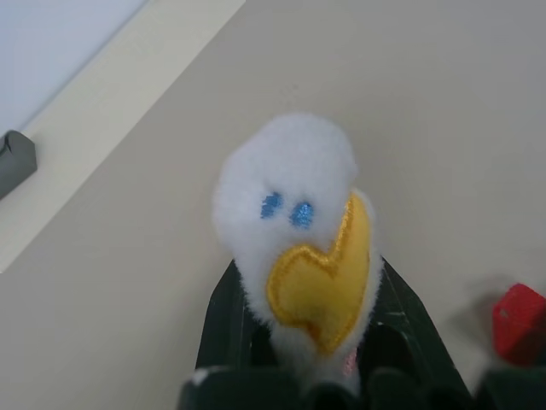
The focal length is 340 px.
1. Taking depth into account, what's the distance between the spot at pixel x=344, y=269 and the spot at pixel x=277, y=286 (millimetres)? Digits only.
13
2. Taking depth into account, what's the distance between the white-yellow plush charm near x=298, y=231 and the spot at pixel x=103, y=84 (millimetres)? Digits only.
435
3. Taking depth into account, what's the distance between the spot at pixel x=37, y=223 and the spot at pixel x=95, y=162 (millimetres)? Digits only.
77
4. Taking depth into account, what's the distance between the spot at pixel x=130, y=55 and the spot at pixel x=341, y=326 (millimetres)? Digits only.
461
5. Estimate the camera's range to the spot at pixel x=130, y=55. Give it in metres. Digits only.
0.422
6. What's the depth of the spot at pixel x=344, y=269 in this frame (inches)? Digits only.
2.4
